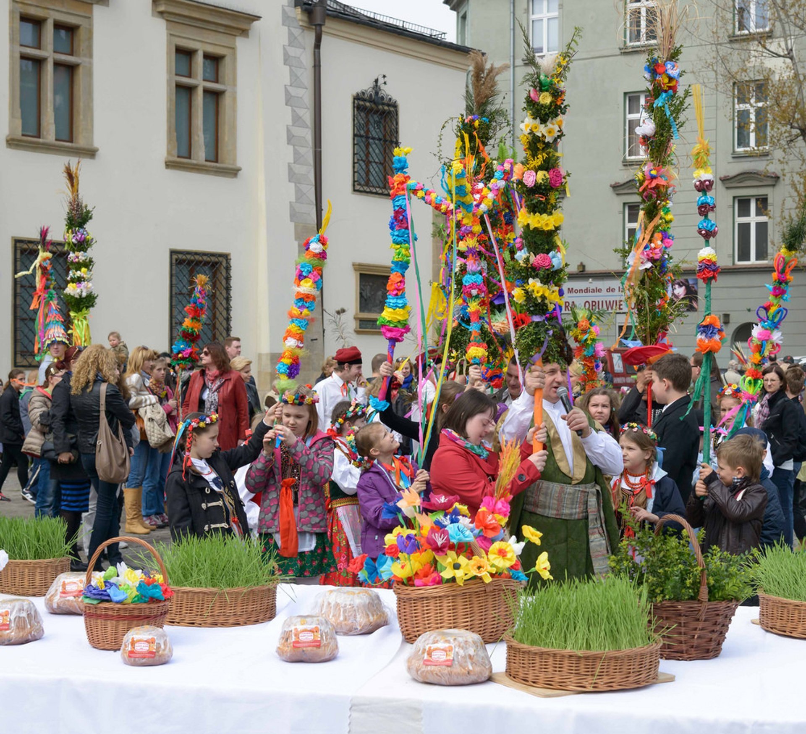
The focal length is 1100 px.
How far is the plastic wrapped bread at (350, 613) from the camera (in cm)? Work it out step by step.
Edge pixels: (313, 612), (386, 610)
Physical span ≈ 23.0 cm
Span in pixels = √((386 - 313)² + (612 - 610)²) = 73 px
Distance = focal length × physical span / span in pixels = 1100 × 23.0 / 73 = 346.6 cm
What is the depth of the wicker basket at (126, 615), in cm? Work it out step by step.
Edge pixels: (118, 537), (118, 649)
Physical span ≈ 33.5 cm
Span in pixels = 649 - 537 = 112 px
Distance = focal length × physical span / span in pixels = 1100 × 33.5 / 112 = 329.0 cm
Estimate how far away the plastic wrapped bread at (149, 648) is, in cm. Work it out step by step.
Edge pixels: (120, 648), (172, 648)
Physical span ≈ 14.4 cm
Span in pixels = 172 - 120 = 52 px
Distance = focal length × physical span / span in pixels = 1100 × 14.4 / 52 = 304.6 cm
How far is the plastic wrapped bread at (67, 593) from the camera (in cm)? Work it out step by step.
Edge pixels: (66, 572), (66, 614)
Physical span ≈ 14.4 cm
Span in pixels = 614 - 572 = 42 px
Distance = focal length × physical span / span in pixels = 1100 × 14.4 / 42 = 377.1 cm
